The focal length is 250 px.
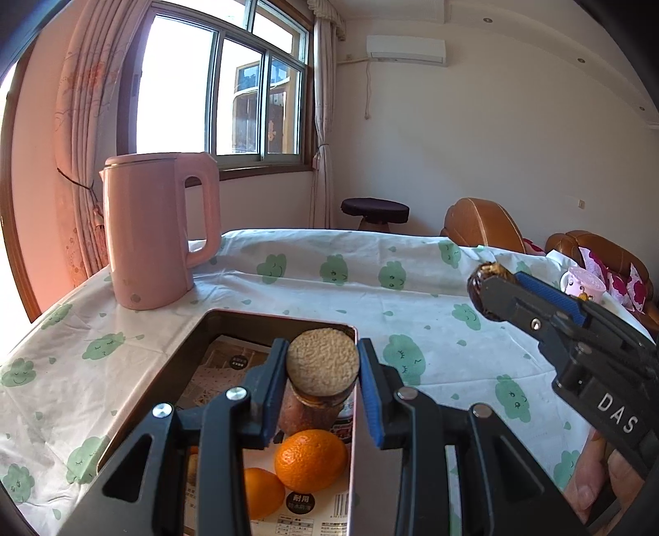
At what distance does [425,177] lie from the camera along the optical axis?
7.112 feet

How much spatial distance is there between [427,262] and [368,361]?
0.343 m

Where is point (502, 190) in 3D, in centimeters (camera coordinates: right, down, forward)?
(178.2, -90.9, 190.0)

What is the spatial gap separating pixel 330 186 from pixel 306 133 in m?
0.573

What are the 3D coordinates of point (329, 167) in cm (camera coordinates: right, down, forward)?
(6.4, -108.0, 220.5)

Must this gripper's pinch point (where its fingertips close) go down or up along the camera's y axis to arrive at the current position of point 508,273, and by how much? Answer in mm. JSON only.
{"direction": "up", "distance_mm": 39}

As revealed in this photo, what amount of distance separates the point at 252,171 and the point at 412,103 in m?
1.726

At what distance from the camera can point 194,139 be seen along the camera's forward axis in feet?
3.593

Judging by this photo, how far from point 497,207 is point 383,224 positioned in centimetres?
101.8

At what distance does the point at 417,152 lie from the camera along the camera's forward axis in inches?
82.28

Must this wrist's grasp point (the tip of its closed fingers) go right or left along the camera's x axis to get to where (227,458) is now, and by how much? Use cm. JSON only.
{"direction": "left", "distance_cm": 2.4}

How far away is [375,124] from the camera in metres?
2.110

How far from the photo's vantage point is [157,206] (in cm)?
26.7

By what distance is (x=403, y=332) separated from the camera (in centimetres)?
28.6

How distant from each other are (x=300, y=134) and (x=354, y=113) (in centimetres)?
64.9

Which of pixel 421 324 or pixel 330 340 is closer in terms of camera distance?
pixel 330 340

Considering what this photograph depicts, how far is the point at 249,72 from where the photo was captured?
1.264 m

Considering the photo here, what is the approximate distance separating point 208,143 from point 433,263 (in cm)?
135.6

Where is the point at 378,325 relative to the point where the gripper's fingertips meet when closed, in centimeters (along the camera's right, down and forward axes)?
(6.8, 1.8, 16.7)

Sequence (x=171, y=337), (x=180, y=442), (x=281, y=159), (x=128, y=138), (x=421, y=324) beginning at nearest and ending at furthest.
(x=180, y=442) → (x=171, y=337) → (x=421, y=324) → (x=128, y=138) → (x=281, y=159)

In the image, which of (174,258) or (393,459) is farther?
(174,258)

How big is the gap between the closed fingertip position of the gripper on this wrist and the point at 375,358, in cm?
3.8

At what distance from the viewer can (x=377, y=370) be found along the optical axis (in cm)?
9.2

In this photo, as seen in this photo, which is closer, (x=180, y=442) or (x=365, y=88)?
(x=180, y=442)

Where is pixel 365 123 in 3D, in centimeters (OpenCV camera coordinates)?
(43.1, -158.7, 213.6)

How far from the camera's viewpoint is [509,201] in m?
1.909

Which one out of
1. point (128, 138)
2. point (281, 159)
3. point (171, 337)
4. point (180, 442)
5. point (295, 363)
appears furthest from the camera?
point (281, 159)
